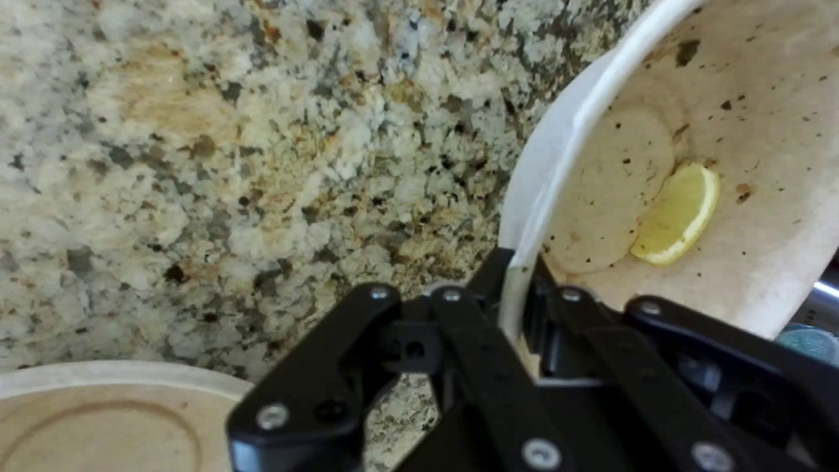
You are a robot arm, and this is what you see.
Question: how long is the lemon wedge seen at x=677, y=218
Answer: 5.4 cm.

